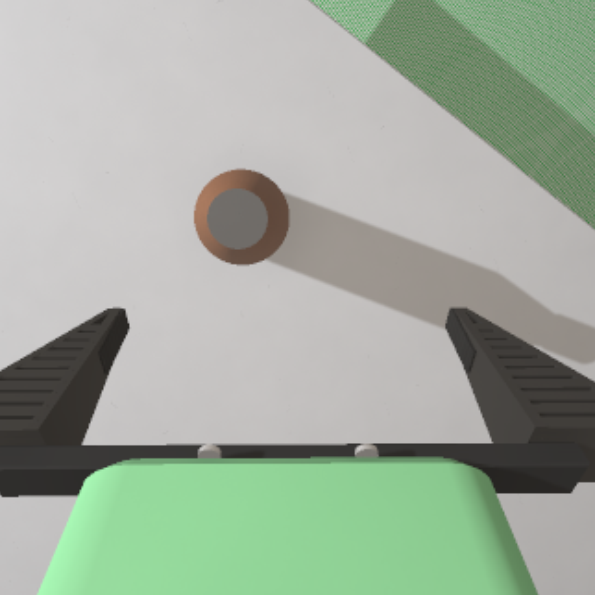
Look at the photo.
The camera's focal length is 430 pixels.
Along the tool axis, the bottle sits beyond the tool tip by 7.9 centimetres.
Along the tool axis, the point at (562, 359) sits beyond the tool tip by 16.3 centimetres.
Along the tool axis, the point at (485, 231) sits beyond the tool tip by 20.8 centimetres.
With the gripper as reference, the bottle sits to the left.
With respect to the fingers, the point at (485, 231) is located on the right.
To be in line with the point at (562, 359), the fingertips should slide 24.6 centimetres to the right.
